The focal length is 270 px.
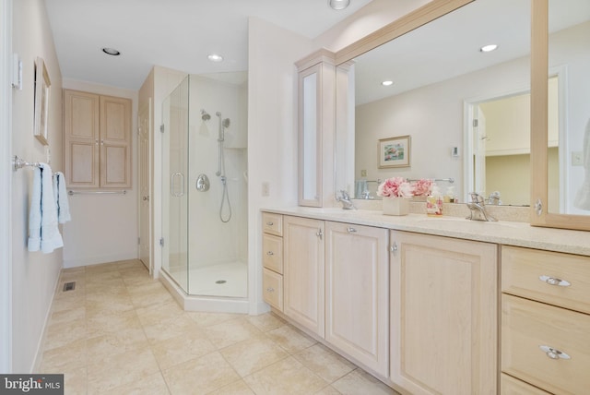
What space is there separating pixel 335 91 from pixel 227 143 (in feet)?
4.53

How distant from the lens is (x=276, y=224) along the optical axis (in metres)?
2.15

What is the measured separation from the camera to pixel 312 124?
8.08 ft

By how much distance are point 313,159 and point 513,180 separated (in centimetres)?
144

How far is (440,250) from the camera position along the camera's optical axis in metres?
1.15

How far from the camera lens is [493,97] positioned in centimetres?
152

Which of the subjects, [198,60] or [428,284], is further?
[198,60]

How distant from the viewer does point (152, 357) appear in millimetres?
1721

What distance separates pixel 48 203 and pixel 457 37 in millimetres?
2479

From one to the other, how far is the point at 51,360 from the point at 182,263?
1.29 meters

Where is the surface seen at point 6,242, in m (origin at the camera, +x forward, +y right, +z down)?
(1.06, -1.11, 0.17)

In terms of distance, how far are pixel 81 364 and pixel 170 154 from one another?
7.27 feet

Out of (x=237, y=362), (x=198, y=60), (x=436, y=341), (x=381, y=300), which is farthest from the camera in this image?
(x=198, y=60)

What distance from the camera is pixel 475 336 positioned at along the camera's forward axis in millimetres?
1047

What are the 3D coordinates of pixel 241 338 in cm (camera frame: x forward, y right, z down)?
(195, -38, 100)

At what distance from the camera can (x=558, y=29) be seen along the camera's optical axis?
125cm

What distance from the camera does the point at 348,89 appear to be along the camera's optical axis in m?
2.33

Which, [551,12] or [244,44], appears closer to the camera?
[551,12]

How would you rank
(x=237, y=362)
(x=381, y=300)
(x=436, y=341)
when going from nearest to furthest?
(x=436, y=341)
(x=381, y=300)
(x=237, y=362)

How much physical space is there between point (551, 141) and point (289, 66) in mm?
1986

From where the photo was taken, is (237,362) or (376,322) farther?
(237,362)

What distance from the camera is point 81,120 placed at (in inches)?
142

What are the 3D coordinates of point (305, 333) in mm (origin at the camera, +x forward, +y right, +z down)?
(2012, 78, 1000)
